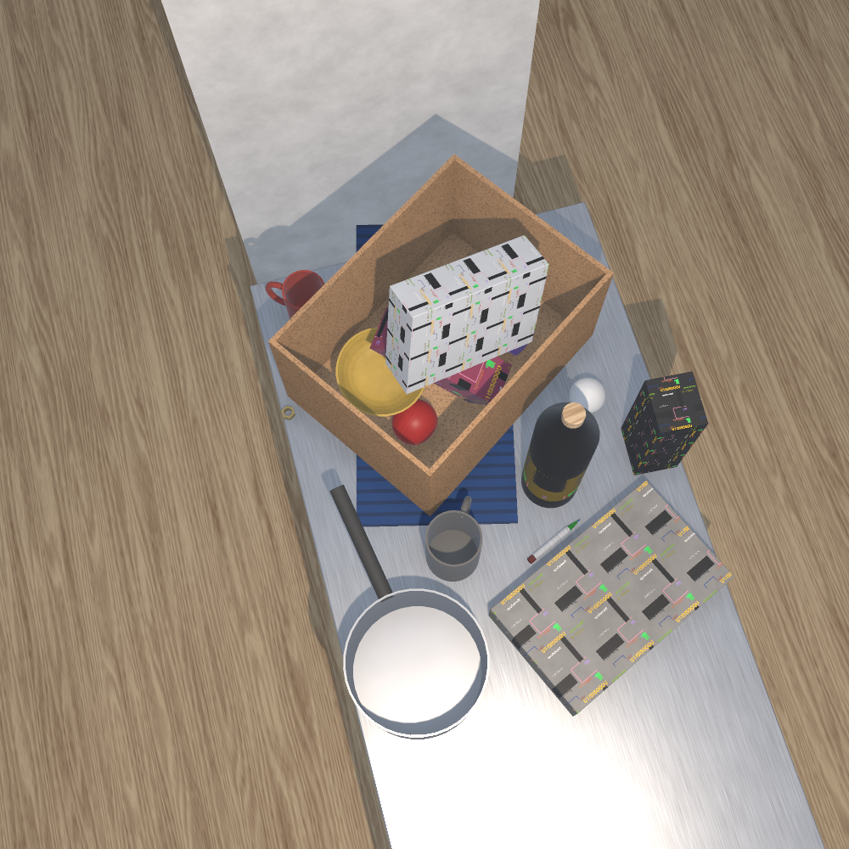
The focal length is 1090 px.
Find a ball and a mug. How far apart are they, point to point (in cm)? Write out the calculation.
Ball: at (587, 393), depth: about 167.9 cm
Mug: at (453, 543), depth: about 165.7 cm
Difference across the image: about 30.8 cm
Depth difference = 167.9 - 165.7 = 2.2 cm
Total distance = sqrt(difference across the image^2 + depth difference^2) = sqrt(30.8^2 + 2.2^2) = 30.9 cm
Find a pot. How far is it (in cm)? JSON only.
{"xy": [411, 651], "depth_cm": 160.5}
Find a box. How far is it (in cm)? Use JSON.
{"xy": [663, 423], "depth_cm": 150.1}
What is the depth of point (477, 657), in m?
1.602
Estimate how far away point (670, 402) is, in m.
1.511
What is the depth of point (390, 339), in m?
1.496
